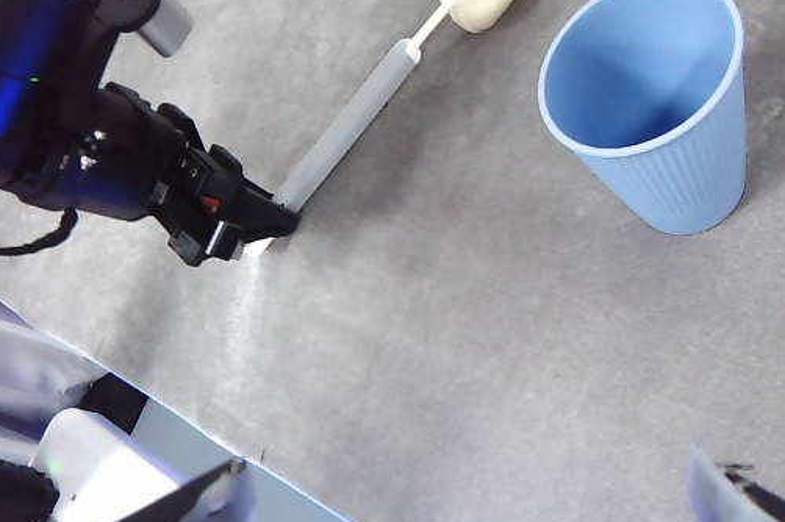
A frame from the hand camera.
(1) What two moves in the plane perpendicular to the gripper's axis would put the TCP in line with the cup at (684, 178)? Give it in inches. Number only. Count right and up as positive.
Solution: (3.4, 1.1)
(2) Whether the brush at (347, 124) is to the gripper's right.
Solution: no
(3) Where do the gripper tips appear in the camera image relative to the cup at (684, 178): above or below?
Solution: below
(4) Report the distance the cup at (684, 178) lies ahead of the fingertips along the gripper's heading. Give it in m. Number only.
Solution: 0.183
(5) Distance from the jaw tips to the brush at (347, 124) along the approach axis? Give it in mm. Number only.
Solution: 413
